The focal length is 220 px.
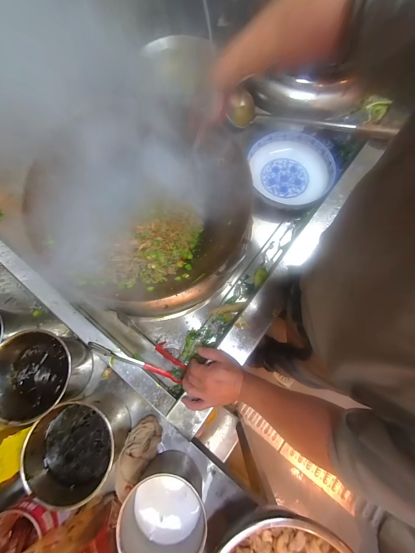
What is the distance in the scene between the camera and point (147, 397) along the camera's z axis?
1.538 feet

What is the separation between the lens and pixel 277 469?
3.853ft

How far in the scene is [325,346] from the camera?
294mm

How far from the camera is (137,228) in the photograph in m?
0.515

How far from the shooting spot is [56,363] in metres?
0.462

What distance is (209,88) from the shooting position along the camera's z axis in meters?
0.422

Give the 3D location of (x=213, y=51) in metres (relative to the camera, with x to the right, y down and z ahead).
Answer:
(0.017, -0.677, 0.657)

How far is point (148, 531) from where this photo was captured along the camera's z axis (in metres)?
0.378

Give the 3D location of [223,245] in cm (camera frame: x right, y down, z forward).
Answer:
(3.7, -7.1, 49.4)

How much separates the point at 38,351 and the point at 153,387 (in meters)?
0.255

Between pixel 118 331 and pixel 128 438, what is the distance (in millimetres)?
228

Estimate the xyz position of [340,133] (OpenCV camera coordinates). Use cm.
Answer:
(37.5, -40.5, 61.8)

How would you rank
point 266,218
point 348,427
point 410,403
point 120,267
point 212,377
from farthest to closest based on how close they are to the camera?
point 266,218
point 120,267
point 212,377
point 348,427
point 410,403

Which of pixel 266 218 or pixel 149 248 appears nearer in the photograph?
pixel 149 248

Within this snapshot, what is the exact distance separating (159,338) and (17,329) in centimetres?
30.9

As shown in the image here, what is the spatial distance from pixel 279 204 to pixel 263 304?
285mm

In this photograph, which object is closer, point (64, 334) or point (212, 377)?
point (212, 377)

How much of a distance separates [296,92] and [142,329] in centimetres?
80.8

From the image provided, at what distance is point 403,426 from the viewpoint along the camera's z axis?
214 mm

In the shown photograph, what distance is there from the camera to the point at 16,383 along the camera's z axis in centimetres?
43.9

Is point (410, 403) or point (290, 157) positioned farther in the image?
point (290, 157)

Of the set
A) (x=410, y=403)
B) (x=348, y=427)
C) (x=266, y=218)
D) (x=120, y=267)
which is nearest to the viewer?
(x=410, y=403)

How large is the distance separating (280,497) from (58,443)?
1216 millimetres
